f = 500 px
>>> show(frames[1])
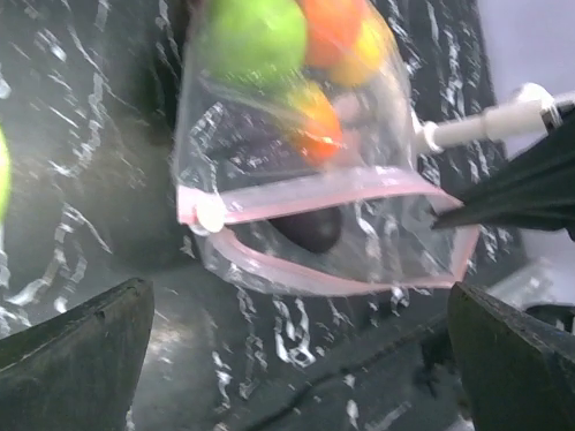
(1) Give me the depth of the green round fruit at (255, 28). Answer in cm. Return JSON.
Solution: {"estimate_cm": 32.9}
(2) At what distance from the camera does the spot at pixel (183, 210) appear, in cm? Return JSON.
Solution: {"estimate_cm": 22.9}
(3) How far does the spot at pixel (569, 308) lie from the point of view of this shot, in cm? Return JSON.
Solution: {"estimate_cm": 54.3}
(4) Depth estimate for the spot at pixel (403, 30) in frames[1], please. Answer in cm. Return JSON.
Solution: {"estimate_cm": 63.0}
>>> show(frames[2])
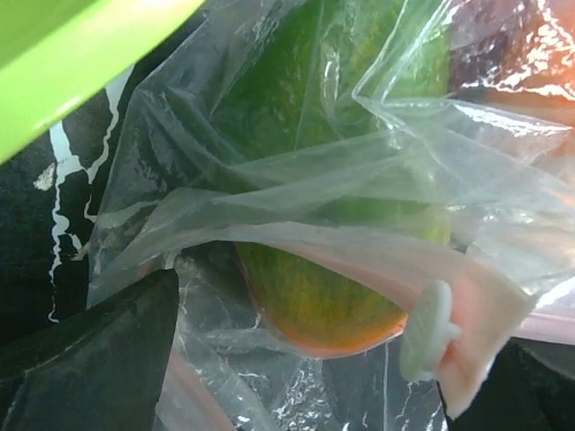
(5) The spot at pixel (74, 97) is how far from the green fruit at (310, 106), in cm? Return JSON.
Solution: {"estimate_cm": 6.1}
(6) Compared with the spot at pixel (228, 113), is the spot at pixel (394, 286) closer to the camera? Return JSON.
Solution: {"estimate": true}
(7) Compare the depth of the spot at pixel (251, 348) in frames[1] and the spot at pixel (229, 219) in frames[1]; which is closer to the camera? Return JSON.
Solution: {"estimate": "spot at pixel (229, 219) in frames[1]"}
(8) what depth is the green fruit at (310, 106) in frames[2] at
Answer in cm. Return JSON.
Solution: {"estimate_cm": 11.5}
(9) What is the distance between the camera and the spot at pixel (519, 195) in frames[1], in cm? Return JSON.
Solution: {"estimate_cm": 24.1}
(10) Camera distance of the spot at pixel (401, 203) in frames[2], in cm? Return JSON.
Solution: {"estimate_cm": 10.3}
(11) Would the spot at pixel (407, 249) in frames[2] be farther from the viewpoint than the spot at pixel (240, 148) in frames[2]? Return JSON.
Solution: {"estimate": false}
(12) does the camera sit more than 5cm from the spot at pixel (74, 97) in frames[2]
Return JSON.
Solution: {"estimate": true}
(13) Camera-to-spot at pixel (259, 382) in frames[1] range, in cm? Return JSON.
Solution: {"estimate_cm": 42.4}
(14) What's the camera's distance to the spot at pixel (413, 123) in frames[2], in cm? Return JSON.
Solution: {"estimate_cm": 10.7}
